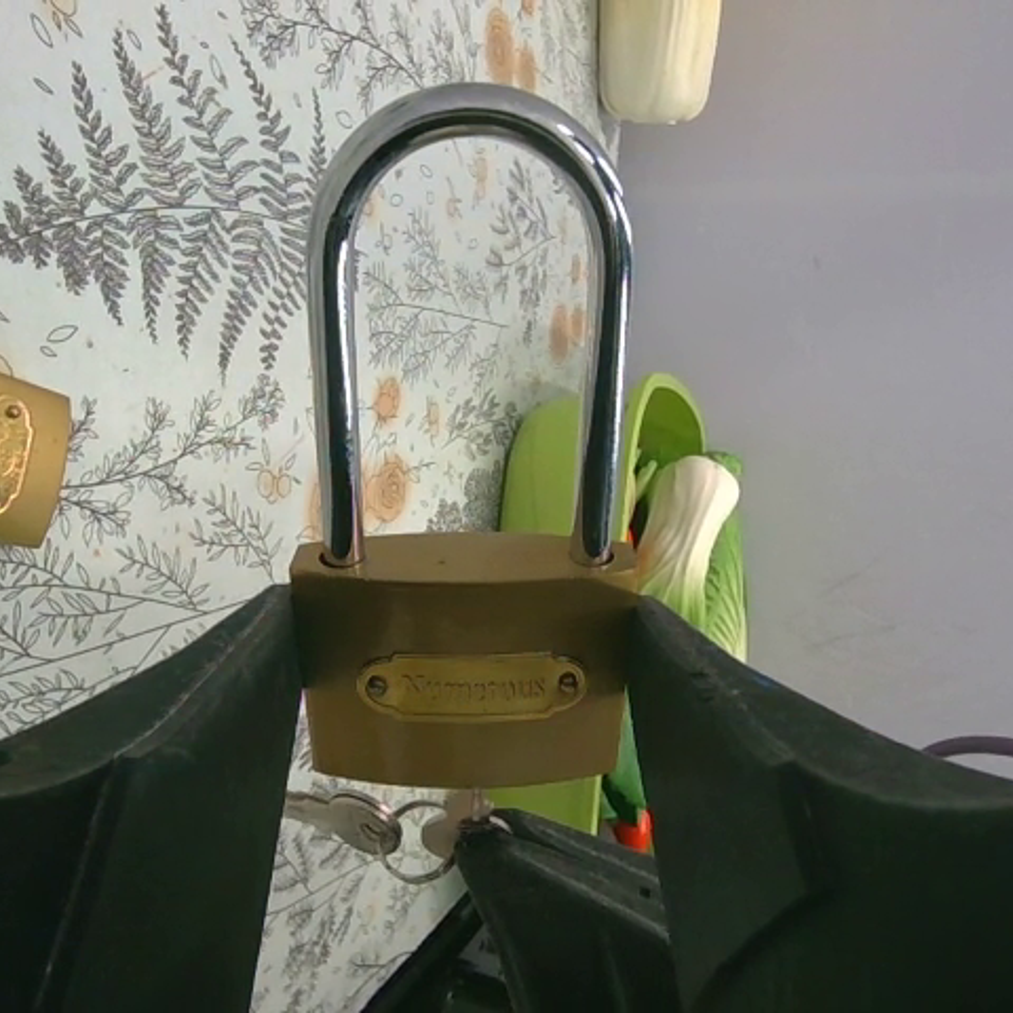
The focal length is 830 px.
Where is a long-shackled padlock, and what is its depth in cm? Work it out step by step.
Pixel: (463, 655)
Edge pixels: (464, 85), (464, 786)
Size in pixels = 786 - 85 = 701 px
True size ~ 11.2 cm
Distance = focal length * true size / size in pixels = 830 * 11.2 / 701 = 13.3 cm
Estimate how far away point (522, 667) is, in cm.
13.9
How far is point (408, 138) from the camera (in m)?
0.106
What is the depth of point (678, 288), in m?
0.670
